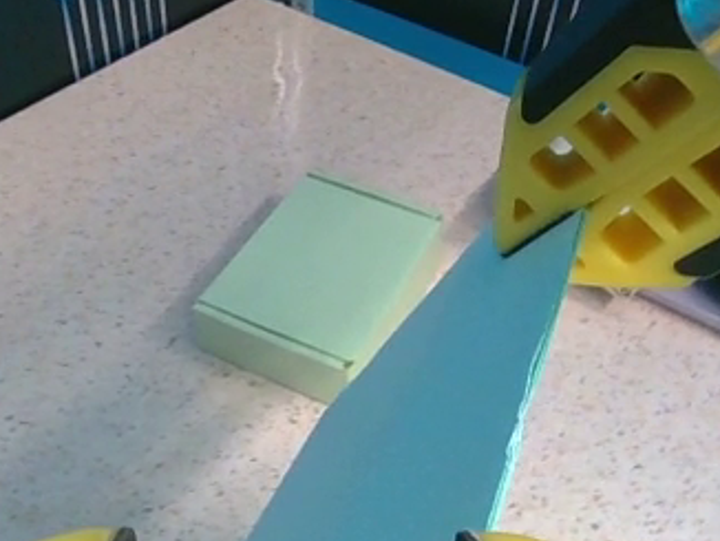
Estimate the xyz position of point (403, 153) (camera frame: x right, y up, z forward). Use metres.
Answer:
(0.034, 0.095, 0.702)

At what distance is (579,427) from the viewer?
20.42 inches

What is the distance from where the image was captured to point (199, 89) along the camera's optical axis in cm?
75.1

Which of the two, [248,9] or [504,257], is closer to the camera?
[504,257]

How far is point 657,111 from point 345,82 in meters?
0.635

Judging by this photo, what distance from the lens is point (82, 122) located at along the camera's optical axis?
0.703m

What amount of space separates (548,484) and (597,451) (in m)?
0.039

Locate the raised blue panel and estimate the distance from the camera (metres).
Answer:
[407, 438], 0.165 metres

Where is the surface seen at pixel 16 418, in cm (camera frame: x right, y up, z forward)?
(-20.1, -8.7, 48.8)

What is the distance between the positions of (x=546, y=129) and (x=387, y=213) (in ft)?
1.370

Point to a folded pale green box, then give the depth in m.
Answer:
[319, 283], 0.531 m

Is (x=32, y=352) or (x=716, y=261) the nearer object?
(x=716, y=261)

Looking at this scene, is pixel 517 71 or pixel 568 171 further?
pixel 517 71

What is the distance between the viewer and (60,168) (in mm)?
657

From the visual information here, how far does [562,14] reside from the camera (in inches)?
30.73

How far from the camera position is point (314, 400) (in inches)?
20.34

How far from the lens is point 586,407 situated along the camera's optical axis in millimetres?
529

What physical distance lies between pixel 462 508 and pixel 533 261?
0.066 m

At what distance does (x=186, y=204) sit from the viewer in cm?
63.7
